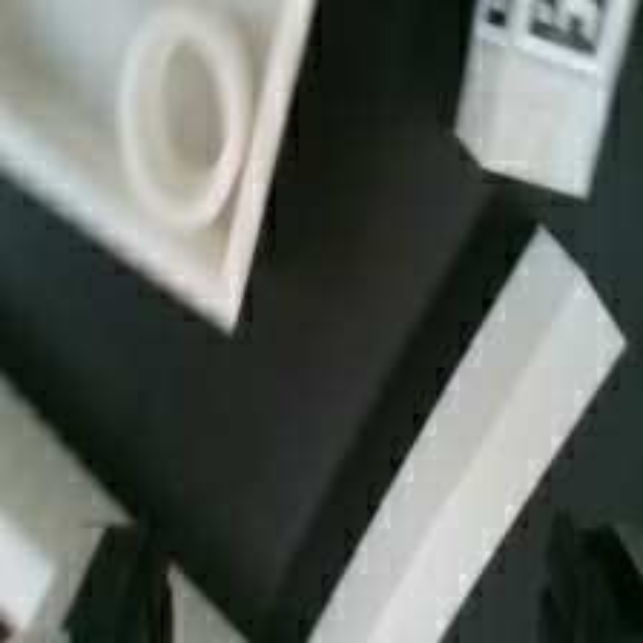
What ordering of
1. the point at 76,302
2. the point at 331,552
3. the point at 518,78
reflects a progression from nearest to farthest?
the point at 518,78
the point at 76,302
the point at 331,552

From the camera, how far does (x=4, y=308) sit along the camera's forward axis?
0.168m

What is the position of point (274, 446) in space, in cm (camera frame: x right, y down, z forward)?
(-2.1, 2.9, 18.1)

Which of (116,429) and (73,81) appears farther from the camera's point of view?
(116,429)

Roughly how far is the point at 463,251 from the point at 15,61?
154mm

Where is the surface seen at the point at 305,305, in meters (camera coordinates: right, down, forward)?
(-0.008, -0.002, 0.168)

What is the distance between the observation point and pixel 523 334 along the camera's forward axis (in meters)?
0.147

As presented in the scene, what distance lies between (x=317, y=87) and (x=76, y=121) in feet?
0.259

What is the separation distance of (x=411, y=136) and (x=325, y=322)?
0.049m

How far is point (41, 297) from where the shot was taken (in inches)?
6.58

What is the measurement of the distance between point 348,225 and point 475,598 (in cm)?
10.9

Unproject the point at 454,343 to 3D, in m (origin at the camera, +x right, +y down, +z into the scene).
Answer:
(0.049, 0.006, 0.171)

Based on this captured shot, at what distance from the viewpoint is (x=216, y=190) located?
12.8 centimetres

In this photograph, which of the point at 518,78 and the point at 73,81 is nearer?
the point at 518,78

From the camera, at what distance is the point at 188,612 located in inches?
7.32

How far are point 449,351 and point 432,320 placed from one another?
0.010m

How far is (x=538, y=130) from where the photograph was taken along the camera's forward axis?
0.124m

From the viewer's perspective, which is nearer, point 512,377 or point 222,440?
point 512,377

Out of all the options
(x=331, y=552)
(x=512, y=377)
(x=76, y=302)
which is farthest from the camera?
(x=331, y=552)

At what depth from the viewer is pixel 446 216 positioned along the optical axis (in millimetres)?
161

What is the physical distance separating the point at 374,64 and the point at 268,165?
0.046 m

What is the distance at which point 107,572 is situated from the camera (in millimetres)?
71

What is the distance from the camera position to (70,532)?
16.7 centimetres
